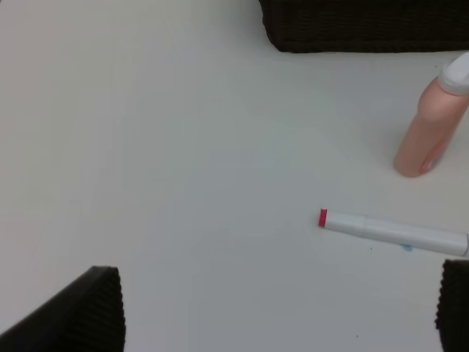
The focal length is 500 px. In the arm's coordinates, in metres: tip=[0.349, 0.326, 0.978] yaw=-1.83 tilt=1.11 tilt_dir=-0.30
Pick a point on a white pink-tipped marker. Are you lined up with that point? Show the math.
White pink-tipped marker: pixel (414, 235)
Where the gripper would land if lowered straight down: below the picture
Gap right in the picture ~ 0.140 m
Gap up in the picture ~ 0.161 m
Picture right, in the arm's axes = (cos(yaw), sin(yaw)) = (cos(-1.83), sin(-1.83)) = (-0.256, -0.967)
Picture up, in the arm's axes = (-sin(yaw), cos(yaw)) = (0.967, -0.256)
Move = gap right * picture right + gap up * picture up = 0.140 * (-0.256, -0.967) + 0.161 * (0.967, -0.256) = (0.120, -0.177) m
Target = tip + move = (0.349, 0.326) + (0.120, -0.177) = (0.469, 0.149) m
Length of the move = sqrt(0.120**2 + (-0.177)**2) = 0.214 m
Lined up (within 0.02 m)? 0.214 >= 0.02, so no
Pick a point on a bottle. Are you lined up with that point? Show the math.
Bottle: pixel (434, 117)
Where the gripper would land if lowered straight down: below the picture
Gap right in the picture ~ 0.141 m
Gap up in the picture ~ 0.215 m
Picture right, in the arm's axes = (cos(yaw), sin(yaw)) = (cos(-1.83), sin(-1.83)) = (-0.256, -0.967)
Picture up, in the arm's axes = (-sin(yaw), cos(yaw)) = (0.967, -0.256)
Move = gap right * picture right + gap up * picture up = 0.141 * (-0.256, -0.967) + 0.215 * (0.967, -0.256) = (0.172, -0.191) m
Target = tip + move = (0.349, 0.326) + (0.172, -0.191) = (0.521, 0.135) m
Length of the move = sqrt(0.172**2 + (-0.191)**2) = 0.257 m
Lined up (within 0.02 m)? 0.257 >= 0.02, so no
